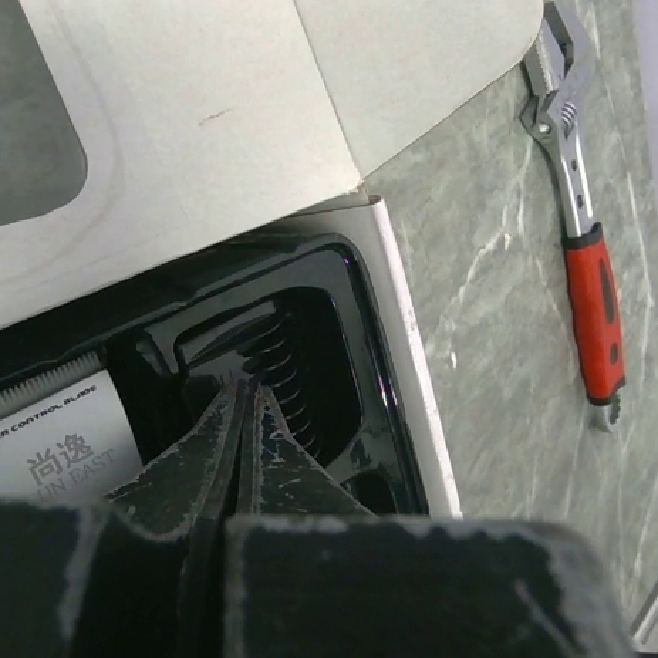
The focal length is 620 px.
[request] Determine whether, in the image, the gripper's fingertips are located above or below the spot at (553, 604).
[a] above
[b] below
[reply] [a] above
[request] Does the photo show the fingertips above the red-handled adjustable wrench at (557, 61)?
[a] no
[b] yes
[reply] [a] no
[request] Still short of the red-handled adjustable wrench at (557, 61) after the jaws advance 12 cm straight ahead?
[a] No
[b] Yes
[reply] [b] Yes
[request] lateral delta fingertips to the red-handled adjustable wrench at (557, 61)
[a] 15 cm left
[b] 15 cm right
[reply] [b] 15 cm right
